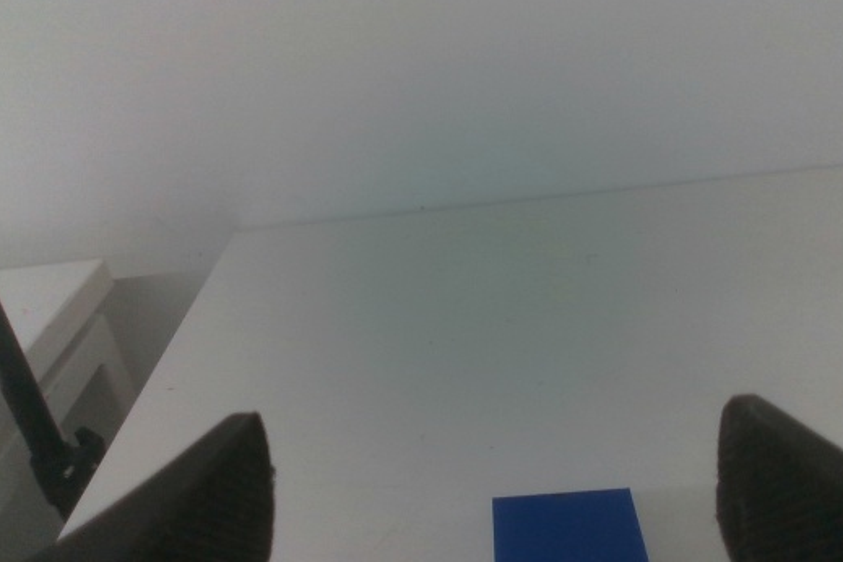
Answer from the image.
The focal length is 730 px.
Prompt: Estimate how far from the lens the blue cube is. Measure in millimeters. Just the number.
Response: 256

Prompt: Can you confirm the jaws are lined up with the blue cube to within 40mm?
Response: nope

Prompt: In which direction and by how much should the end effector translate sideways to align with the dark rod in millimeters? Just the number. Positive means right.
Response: -289

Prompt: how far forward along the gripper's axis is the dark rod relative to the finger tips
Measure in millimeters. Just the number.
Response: 298

